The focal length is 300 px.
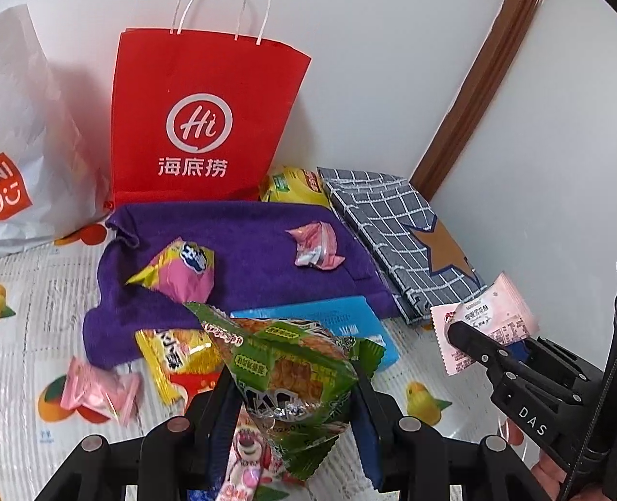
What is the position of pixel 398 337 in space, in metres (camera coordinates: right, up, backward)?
(0.125, -0.116, -0.382)

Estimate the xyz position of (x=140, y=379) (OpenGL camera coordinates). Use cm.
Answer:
(-15.6, -11.5, -22.5)

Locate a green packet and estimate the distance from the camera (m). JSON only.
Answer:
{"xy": [292, 371], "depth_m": 0.087}

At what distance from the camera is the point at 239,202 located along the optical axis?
0.432 metres

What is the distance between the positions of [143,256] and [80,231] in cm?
12.0

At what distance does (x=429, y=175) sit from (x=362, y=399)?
2.420ft

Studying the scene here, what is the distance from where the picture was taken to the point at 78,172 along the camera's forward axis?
0.288m

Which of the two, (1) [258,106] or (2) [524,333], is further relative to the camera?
(1) [258,106]

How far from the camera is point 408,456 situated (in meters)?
0.059

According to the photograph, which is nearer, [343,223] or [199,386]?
[199,386]

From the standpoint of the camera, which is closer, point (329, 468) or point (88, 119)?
point (329, 468)

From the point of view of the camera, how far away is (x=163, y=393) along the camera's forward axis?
0.712 feet

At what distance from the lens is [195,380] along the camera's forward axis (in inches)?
8.53

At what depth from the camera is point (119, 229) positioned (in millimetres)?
313

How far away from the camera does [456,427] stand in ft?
0.955

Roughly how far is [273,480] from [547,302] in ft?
2.048

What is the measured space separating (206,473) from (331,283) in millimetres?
357

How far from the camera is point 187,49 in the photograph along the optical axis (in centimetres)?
25.6
